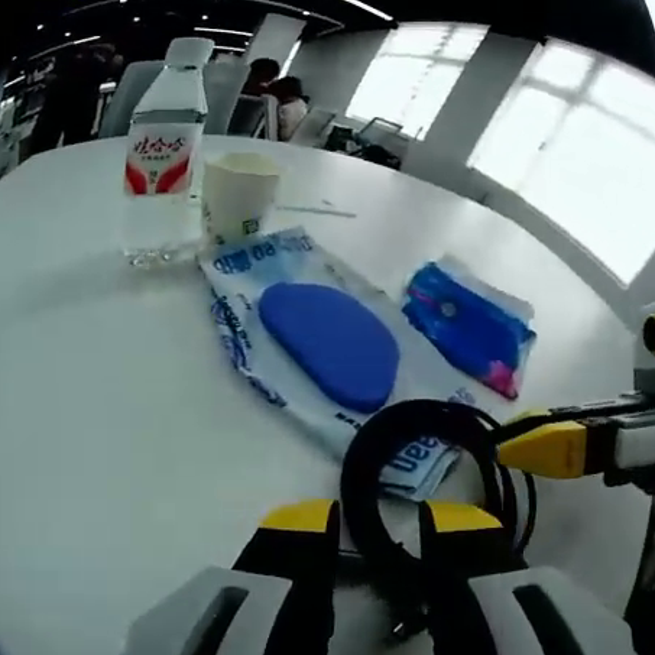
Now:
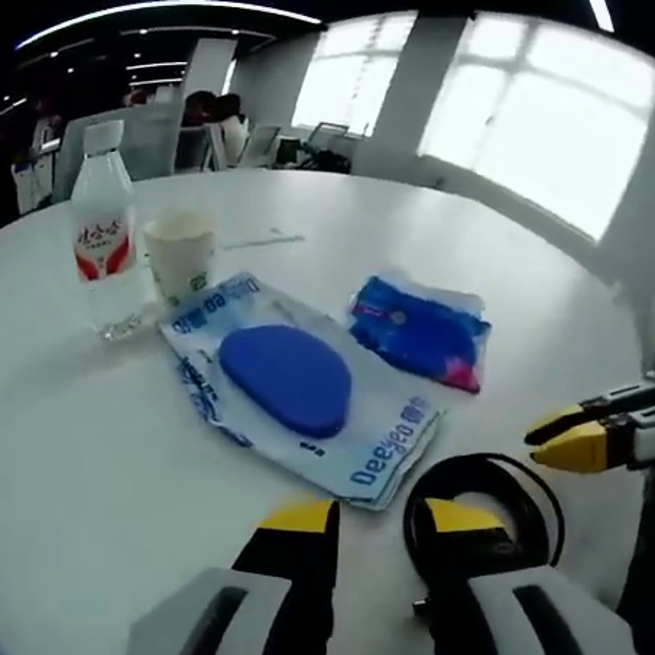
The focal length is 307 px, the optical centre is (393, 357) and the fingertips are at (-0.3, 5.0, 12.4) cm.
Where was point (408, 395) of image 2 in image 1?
[455, 386]
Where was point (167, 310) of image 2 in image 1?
[209, 247]
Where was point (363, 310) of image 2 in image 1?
[415, 293]
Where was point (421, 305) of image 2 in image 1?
[474, 301]
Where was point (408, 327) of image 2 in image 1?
[457, 321]
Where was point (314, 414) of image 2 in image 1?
[356, 386]
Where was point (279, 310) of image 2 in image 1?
[331, 273]
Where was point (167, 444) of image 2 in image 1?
[188, 384]
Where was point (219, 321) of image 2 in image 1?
[265, 270]
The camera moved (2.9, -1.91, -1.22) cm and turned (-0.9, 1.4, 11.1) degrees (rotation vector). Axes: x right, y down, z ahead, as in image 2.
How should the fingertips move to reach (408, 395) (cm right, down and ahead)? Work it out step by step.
Same point in image 1: (455, 386)
Lens distortion: small
With the camera's turn undone = (455, 386) rotated by (0.9, -1.4, -11.1) degrees = (451, 369)
Shift in x = 451 - 408 = 43 px
Pixels from centre = 451 - 393 = 58 px
Depth = (focal length * move right - pixels from centre * move ahead) / shift = (307 * 2.9 - 58 * (-1.22)) / 43 = (890.3 - (-70.76)) / 43 = 961.06 / 43 = 22.4 cm
Right of the camera = (x - centre x) * depth / focal length = (408 - 393) * 22.4 / 307 = 1.1 cm
Down from the camera = (y - centre y) * depth / focal length = (395 - 357) * 22.4 / 307 = 2.8 cm
From the fingertips = (right, down, depth) - fingertips = (1.1, 2.8, 22.4) - (-0.3, 5.0, 12.4) = (1.4, -2.2, 10.0) cm
Is that point where the fingertips would close? no
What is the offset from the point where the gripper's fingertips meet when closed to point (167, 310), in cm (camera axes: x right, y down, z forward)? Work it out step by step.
Same point in image 1: (209, 247)
Lens distortion: significant, but it mostly cancels in the depth
With the camera's turn undone = (209, 247) rotated by (0.9, -1.4, -11.1) degrees = (179, 279)
Shift in y = 279 - 310 = -31 px
Pixels from centre = 279 - 357 = -78 px
Depth = (focal length * move down - pixels from centre * move ahead) / shift = (307 * (-1.91) - (-78) * (-1.22)) / (-31) = (-586.37 - 95.16) / (-31) = -681.53 / (-31) = 22.0 cm
Right of the camera ≈ -20.5 cm
Down from the camera ≈ -4.3 cm
From the fingertips = (right, down, depth) - fingertips = (-20.5, -4.3, 22.0) - (-0.3, 5.0, 12.4) = (-20.2, -9.3, 9.6) cm
Is that point where the fingertips would close? no
